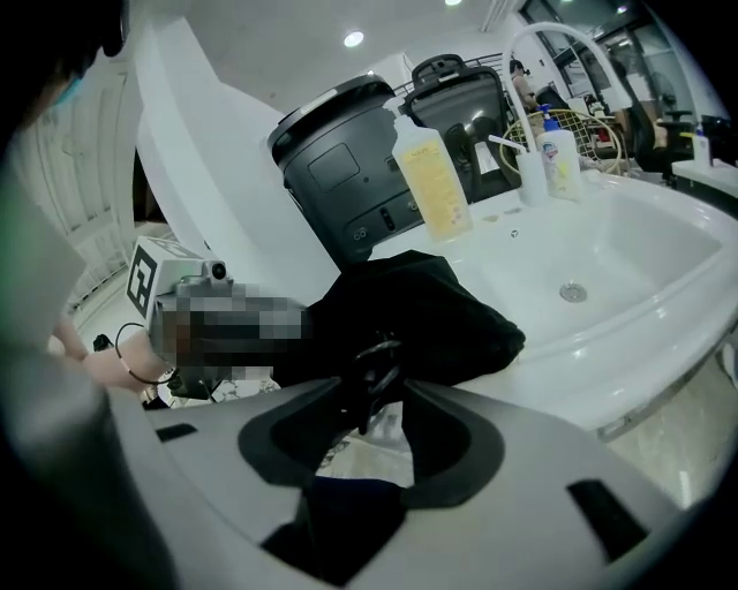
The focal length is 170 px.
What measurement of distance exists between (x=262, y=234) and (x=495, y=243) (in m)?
0.578

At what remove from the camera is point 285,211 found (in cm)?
50.4

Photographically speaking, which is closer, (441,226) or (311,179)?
(441,226)

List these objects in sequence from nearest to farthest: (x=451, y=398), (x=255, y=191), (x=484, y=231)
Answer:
(x=451, y=398)
(x=484, y=231)
(x=255, y=191)

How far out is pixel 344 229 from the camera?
2.087ft

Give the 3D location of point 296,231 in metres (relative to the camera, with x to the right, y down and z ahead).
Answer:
(-0.248, -0.214, 0.532)

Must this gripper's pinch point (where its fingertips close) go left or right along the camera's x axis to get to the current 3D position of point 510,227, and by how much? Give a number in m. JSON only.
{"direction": "right", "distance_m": 0.303}

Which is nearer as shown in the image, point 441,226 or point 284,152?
point 441,226

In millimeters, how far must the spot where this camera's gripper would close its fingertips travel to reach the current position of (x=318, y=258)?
551

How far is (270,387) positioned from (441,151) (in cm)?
85.9

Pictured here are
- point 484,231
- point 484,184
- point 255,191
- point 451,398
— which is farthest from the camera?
point 484,184

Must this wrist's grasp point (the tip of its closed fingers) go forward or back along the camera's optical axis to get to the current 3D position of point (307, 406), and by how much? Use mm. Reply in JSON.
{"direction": "back", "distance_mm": 35}

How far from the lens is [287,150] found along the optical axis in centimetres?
48.7

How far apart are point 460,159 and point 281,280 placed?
41.65 inches

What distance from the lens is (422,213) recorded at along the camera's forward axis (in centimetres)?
34.1

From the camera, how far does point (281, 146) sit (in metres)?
0.468

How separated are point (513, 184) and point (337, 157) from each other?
0.883m

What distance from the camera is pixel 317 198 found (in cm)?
58.3

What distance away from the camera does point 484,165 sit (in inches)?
26.98

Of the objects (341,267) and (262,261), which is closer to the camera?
(262,261)

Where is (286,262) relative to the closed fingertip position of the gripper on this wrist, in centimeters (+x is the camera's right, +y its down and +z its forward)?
(-24.4, -15.1, 37.1)

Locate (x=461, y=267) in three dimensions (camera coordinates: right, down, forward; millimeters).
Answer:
(188, -57, 338)

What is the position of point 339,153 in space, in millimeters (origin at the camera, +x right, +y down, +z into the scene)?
(-110, -483, 493)

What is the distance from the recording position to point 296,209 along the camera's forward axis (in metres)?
0.548

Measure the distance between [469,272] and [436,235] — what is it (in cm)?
11.0

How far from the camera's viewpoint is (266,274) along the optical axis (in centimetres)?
44.0

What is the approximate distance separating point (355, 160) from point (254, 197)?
349 mm
